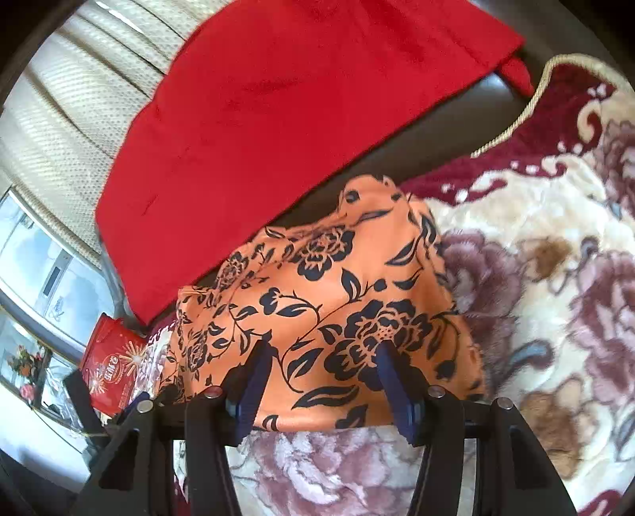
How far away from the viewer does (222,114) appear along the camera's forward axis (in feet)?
1.094

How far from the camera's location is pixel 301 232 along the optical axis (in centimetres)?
29.7

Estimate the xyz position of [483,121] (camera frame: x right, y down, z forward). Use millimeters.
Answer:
(216, -209, 228)

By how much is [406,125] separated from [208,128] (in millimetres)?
336

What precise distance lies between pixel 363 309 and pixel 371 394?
0.210ft

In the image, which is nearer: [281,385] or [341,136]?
[281,385]

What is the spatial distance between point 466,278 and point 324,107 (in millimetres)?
283

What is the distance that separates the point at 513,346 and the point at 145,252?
72.0 centimetres

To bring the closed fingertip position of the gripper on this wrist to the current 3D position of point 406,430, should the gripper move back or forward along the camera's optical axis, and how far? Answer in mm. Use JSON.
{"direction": "back", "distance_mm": 61}

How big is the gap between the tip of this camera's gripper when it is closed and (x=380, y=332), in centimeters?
4.9

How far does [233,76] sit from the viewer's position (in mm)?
298

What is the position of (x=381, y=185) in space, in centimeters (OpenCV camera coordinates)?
(6.5, -10.3, 25.6)

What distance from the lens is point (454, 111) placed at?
234mm

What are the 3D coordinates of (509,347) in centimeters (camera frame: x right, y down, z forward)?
(11.9, 4.4, 11.9)

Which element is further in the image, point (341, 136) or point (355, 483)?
point (341, 136)

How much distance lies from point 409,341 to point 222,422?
0.118 m

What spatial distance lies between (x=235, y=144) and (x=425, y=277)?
0.358 metres

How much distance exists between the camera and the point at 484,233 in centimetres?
17.8

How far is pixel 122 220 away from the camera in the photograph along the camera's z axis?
53.0cm

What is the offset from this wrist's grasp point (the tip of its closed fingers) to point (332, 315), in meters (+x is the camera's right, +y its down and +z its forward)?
(0.006, -0.007, 0.062)

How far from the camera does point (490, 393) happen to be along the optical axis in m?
0.112

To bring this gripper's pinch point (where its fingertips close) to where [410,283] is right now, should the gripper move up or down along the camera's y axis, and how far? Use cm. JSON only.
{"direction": "up", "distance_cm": 3.2}

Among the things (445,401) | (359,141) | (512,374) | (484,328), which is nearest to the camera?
(445,401)

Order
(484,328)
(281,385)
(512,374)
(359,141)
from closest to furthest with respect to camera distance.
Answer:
(512,374)
(484,328)
(281,385)
(359,141)

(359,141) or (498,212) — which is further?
(359,141)

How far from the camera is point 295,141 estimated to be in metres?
0.313

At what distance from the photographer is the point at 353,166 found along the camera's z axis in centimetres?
30.4
